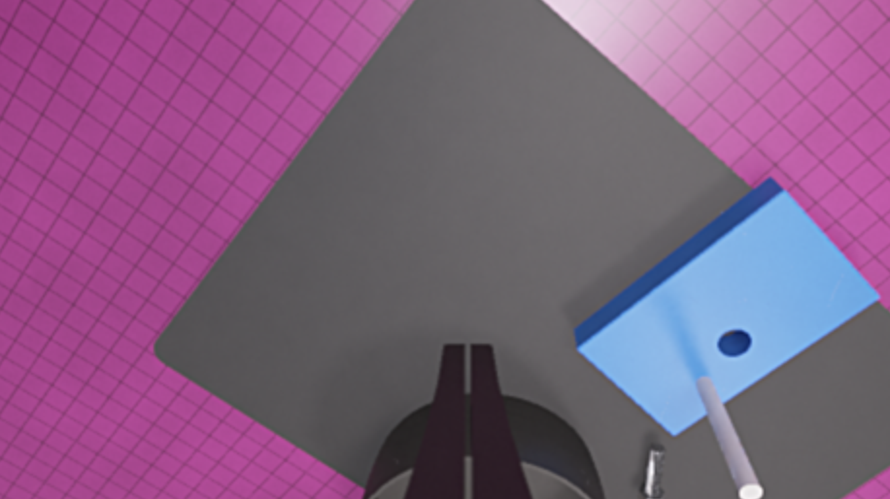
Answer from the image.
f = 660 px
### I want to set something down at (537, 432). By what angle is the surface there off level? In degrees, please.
86

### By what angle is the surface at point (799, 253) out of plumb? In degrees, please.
90

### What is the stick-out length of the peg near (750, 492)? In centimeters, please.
5.1

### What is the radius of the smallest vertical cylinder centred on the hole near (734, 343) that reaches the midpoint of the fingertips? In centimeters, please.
10.9

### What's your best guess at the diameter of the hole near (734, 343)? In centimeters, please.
1.2

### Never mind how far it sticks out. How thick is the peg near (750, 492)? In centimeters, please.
0.6

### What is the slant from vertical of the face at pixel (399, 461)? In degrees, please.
1

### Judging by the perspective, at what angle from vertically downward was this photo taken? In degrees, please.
27

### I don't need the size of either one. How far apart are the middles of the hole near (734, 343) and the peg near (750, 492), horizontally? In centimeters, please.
2.0

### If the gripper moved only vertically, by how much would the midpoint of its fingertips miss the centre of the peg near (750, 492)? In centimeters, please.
11.4

